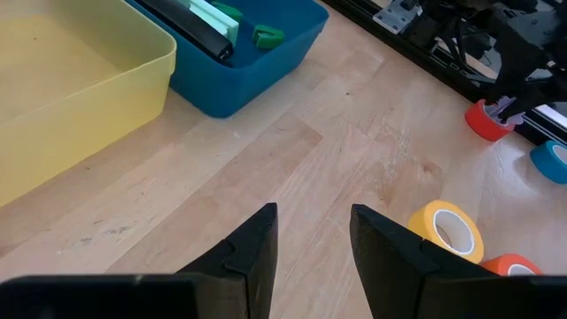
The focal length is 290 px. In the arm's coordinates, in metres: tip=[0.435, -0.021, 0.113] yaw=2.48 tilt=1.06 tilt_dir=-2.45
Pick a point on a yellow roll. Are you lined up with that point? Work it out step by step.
Yellow roll: pixel (439, 215)
Going straight down, the gripper lands at: (240, 289)
Offset right in the image ~ 0.174 m
Offset up in the image ~ 0.072 m
Image right, in the arm's axes = (cos(yaw), sin(yaw)) = (cos(2.48), sin(2.48)) = (-0.789, 0.614)
Image up, in the arm's axes = (-sin(yaw), cos(yaw)) = (-0.614, -0.789)
Move = offset right * image right + offset up * image up = 0.174 * (-0.789, 0.614) + 0.072 * (-0.614, -0.789) = (-0.181, 0.050) m
Target = tip + move = (0.435, -0.021) + (-0.181, 0.050) = (0.254, 0.029) m
Length of the move = sqrt((-0.181)**2 + 0.050**2) = 0.188 m
Lined up (within 0.02 m)? 0.188 >= 0.02, so no
